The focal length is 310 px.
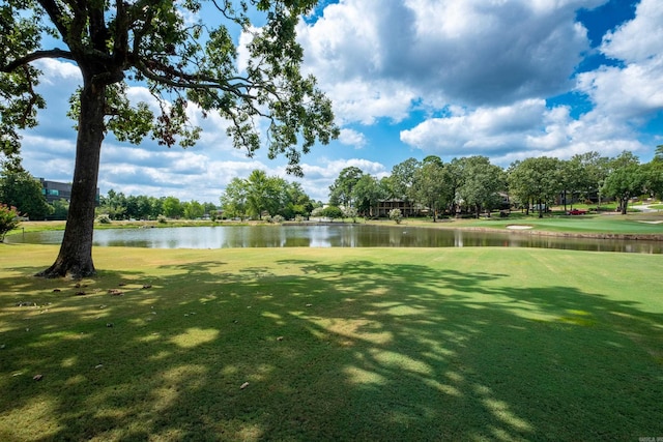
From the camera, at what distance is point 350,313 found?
5168 millimetres

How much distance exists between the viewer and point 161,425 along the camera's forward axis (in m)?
2.32

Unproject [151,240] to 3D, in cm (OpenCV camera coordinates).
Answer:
(-1924, 211, 3322)

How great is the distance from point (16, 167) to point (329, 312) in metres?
15.4

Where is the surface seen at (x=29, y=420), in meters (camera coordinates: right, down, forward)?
(-2.27, 1.50, 2.33)

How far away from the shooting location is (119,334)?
12.9 ft

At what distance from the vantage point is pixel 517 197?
68.2 metres

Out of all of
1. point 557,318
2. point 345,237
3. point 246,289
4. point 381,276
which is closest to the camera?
point 557,318

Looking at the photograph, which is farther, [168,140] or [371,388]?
[168,140]

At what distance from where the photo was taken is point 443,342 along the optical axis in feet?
12.9

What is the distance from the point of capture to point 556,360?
3.46 m

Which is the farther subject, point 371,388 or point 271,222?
point 271,222

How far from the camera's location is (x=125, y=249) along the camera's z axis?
1584cm

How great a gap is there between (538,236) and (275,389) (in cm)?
4256

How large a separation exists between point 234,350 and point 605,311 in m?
6.10

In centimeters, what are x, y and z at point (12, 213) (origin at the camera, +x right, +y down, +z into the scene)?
(-1845, -42, 1797)

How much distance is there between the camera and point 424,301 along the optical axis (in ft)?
19.5

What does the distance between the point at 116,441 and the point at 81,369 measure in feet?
4.46

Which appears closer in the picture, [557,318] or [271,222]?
[557,318]

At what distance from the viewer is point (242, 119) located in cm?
1316

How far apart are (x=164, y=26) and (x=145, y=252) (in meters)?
10.4

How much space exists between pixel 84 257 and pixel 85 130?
10.8ft

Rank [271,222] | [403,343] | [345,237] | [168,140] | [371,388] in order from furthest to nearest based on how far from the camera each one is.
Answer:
[271,222], [345,237], [168,140], [403,343], [371,388]
